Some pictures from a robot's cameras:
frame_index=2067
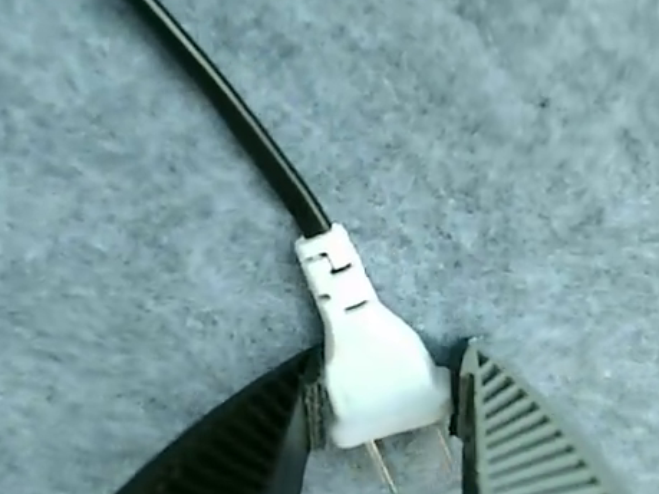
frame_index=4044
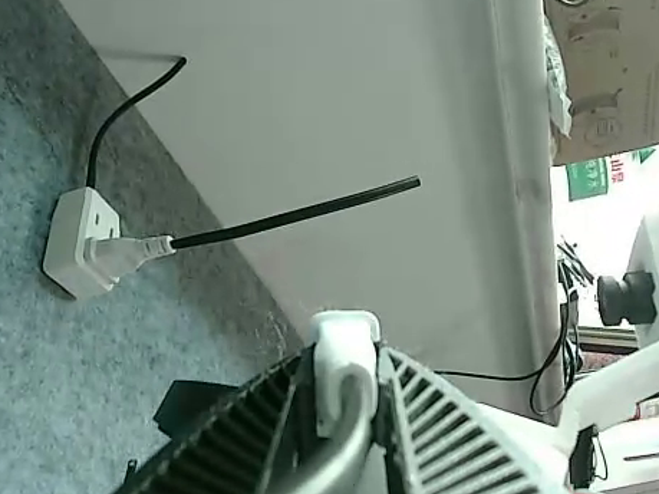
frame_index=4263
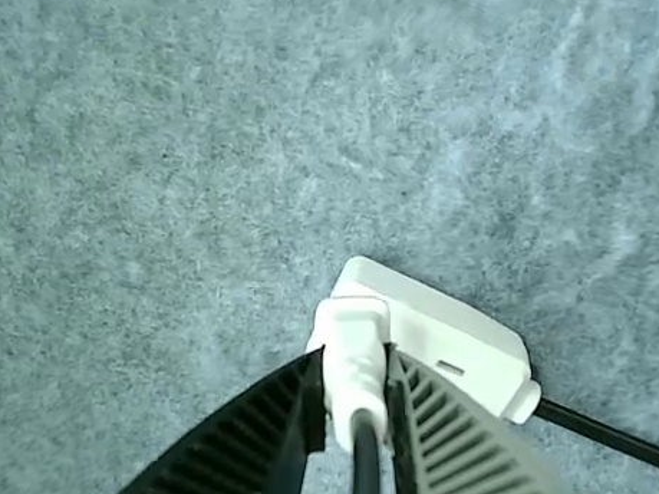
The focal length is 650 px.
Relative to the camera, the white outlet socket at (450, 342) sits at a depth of 143 mm.
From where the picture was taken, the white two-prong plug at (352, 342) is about 126 mm away.
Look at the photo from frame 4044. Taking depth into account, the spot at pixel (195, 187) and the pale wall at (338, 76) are 151 mm apart.
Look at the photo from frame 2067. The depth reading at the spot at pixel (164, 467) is 94 mm.
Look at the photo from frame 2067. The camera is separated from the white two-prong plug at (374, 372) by 118 mm.
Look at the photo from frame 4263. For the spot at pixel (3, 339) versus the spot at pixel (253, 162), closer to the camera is the spot at pixel (253, 162).
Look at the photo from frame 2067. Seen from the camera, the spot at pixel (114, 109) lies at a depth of 108 mm.
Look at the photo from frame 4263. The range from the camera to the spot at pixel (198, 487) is 91 mm.
